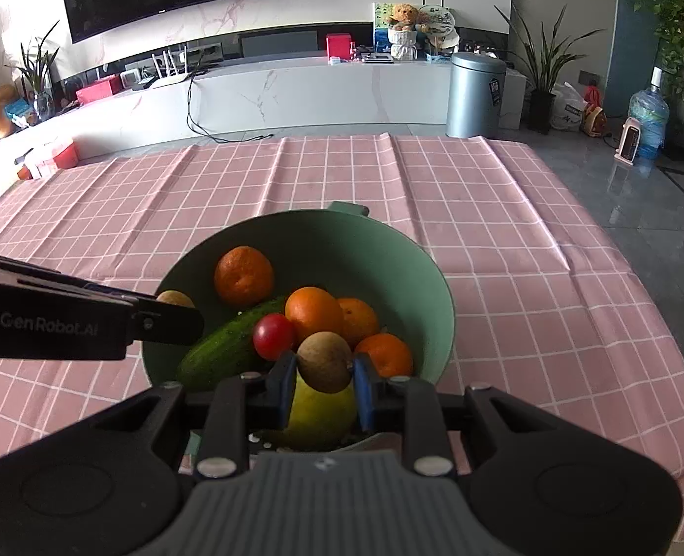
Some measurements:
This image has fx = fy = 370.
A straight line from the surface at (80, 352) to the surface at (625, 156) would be 227cm long.
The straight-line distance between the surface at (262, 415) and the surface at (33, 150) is 233cm.
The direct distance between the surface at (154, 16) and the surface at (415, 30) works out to 135cm.
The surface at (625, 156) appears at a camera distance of 150cm.
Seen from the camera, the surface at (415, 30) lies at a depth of 148cm.
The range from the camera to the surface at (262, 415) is 9cm.
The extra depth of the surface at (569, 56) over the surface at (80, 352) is 126cm.
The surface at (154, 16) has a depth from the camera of 138cm.
